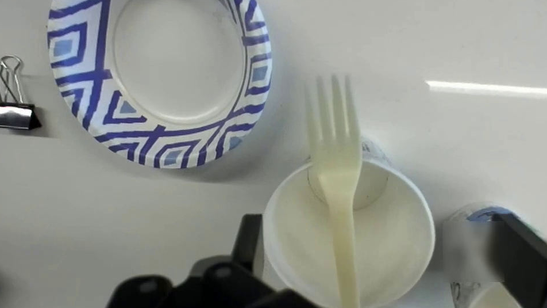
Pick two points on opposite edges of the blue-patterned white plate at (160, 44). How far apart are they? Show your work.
Real size: about 15.0 cm
Edge pixels: (51, 66), (271, 66)
Apparent size = 271 - 51 = 220 px
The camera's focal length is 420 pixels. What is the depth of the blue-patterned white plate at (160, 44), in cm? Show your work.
Distance = focal length * real size / apparent size = 420 * 15.0 / 220 = 28.6 cm
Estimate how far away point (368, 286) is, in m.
0.237
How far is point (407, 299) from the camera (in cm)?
35.1
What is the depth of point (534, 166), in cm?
30.6
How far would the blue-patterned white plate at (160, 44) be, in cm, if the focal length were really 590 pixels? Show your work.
Distance = focal length * real size / apparent size = 590 * 15.0 / 220 = 40.2 cm
